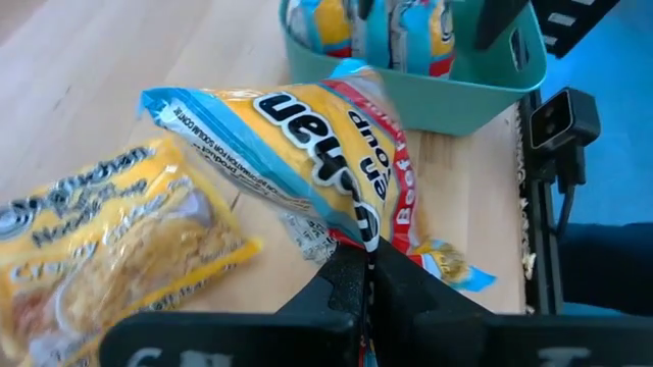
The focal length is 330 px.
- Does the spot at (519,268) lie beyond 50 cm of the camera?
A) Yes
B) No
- B
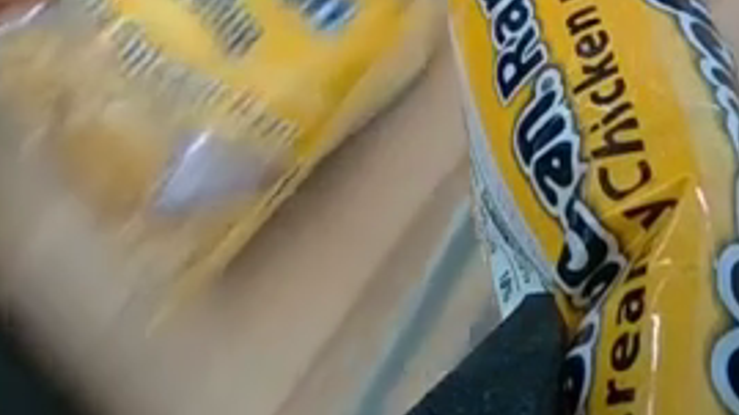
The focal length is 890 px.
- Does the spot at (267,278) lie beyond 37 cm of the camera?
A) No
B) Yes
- A
